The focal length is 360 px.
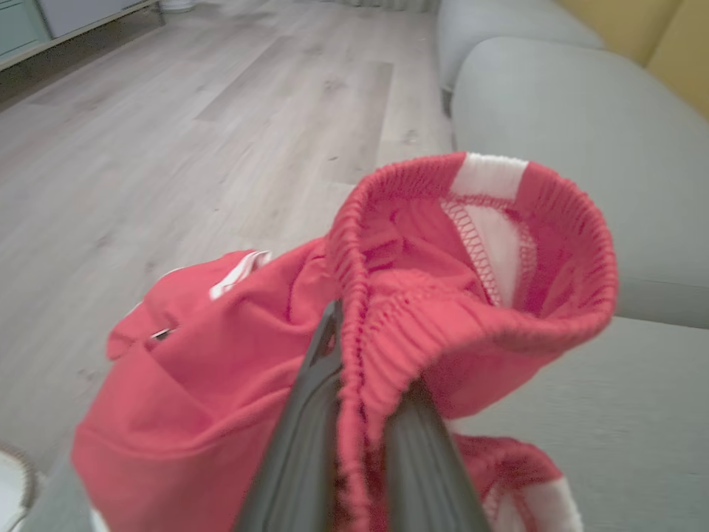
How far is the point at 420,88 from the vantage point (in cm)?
177.7

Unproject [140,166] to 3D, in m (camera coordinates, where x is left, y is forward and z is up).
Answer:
(0.695, 1.182, 0.324)

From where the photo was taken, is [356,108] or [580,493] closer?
[580,493]

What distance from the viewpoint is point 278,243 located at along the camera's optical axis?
37.66 inches

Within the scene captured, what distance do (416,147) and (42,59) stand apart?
1.995 m

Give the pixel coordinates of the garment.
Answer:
(460,281)

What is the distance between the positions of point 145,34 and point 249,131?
146.9 cm

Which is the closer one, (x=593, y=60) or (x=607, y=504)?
(x=607, y=504)

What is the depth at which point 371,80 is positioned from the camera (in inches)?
71.77

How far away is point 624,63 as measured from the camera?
3.568 ft

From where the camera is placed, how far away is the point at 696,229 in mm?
512

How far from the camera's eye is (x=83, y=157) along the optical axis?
1206 mm

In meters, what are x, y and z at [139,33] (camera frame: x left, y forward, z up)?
(1.297, 2.182, 1.404)

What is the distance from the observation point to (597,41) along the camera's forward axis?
49.94 inches

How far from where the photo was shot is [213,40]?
2.141m

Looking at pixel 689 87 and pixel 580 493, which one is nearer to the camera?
pixel 580 493

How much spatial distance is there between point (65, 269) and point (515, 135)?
1074 millimetres

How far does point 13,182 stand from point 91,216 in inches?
14.32
